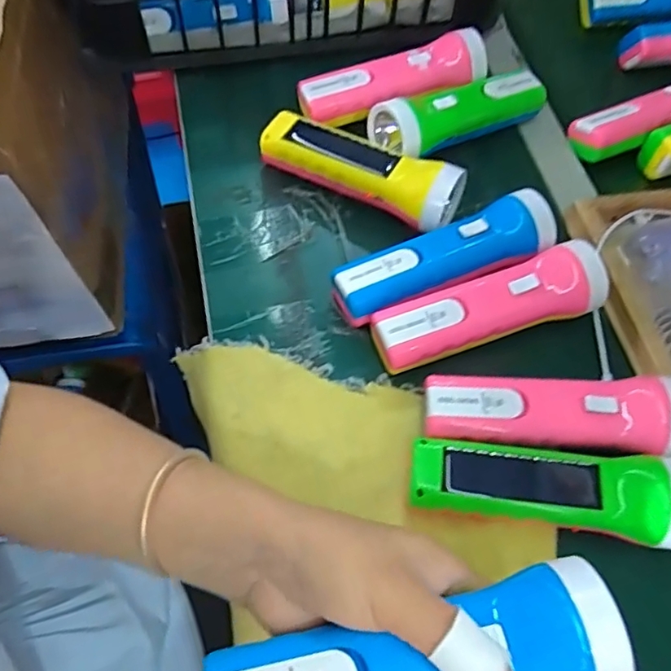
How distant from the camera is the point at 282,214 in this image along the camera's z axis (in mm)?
471

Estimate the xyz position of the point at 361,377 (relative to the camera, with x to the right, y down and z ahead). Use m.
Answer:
(0.018, 0.029, 0.400)

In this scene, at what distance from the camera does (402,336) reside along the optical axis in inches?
15.13

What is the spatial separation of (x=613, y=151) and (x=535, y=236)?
166 mm

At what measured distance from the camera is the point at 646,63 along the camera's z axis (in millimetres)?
584

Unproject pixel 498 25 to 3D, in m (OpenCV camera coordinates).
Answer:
(0.165, -0.312, 0.592)

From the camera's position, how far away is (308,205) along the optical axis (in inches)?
18.74

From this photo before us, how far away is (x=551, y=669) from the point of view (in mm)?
222

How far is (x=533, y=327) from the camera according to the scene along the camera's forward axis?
16.49 inches

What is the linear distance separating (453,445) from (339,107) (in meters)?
0.304

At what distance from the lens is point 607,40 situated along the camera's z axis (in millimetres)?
622

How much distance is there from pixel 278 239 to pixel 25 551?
275mm

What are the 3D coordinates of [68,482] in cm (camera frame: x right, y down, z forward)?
(-13.4, 7.4, 29.8)

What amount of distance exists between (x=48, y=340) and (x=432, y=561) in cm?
47.3

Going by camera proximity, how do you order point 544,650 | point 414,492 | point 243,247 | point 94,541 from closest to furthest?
point 544,650
point 94,541
point 414,492
point 243,247

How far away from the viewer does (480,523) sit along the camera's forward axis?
35.1 centimetres

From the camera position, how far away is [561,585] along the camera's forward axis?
234 mm

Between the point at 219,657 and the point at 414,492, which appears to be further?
the point at 414,492

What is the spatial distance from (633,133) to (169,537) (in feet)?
1.605

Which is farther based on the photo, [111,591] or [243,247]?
[243,247]

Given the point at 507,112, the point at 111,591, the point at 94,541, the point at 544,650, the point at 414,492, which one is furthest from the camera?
the point at 507,112

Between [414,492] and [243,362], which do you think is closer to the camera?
[414,492]

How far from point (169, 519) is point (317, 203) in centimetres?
28.7
